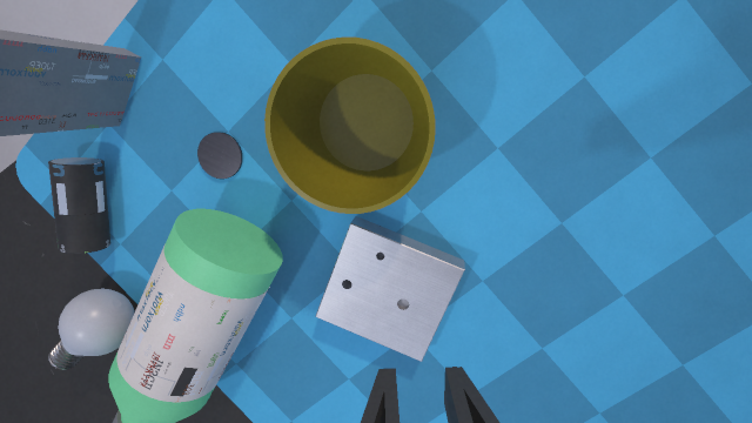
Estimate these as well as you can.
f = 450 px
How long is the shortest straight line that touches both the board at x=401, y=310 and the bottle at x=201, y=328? 27 mm
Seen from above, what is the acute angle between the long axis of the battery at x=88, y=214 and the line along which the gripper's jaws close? 84°
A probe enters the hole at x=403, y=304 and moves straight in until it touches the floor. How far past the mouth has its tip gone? 4 mm
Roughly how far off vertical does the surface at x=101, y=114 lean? 0°
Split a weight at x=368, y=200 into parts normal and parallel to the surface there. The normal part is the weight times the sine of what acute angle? 7°
